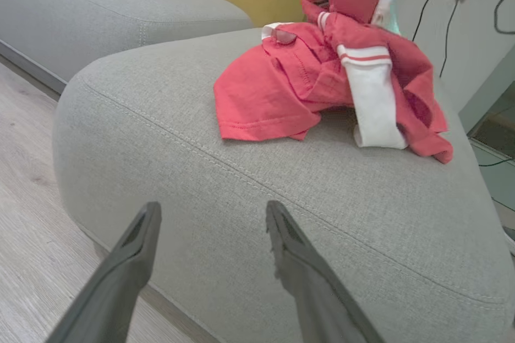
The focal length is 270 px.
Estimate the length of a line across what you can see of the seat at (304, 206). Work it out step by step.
True size ≈ 55.0 cm
Edges: (64, 206), (492, 206)
Size in the image = 492 - 64 = 428 px
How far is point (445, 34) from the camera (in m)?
1.063
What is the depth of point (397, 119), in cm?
26.0
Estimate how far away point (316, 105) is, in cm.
26.9
